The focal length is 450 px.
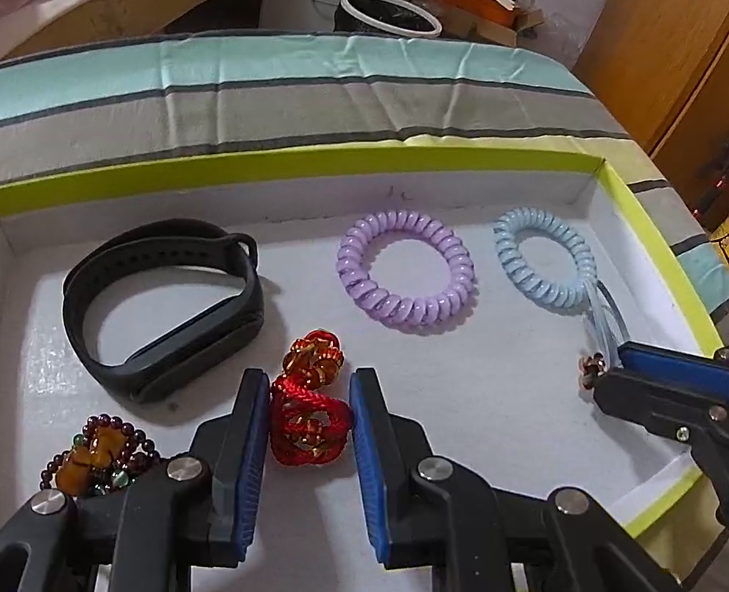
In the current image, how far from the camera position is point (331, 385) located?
138mm

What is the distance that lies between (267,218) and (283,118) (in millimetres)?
74

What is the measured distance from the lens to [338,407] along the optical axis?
0.119m

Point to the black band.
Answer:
[163, 308]

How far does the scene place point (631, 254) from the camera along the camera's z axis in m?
0.198

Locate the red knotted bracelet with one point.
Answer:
(305,416)

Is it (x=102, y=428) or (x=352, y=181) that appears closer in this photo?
(x=102, y=428)

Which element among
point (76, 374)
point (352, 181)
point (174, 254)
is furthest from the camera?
point (352, 181)

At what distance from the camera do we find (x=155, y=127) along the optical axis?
0.602ft

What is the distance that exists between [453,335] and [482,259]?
0.135 ft

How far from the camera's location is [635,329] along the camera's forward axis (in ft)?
0.616

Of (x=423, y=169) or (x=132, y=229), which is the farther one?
(x=423, y=169)

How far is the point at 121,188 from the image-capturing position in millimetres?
132

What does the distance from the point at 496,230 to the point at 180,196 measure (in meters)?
0.129

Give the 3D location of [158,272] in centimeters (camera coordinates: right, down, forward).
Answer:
(-7.0, -0.8, 14.3)

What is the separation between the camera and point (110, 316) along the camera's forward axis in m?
0.130

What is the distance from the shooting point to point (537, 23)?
1232mm

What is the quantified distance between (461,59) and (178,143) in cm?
21.3

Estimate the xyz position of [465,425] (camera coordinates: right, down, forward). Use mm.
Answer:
(34, 43, 143)
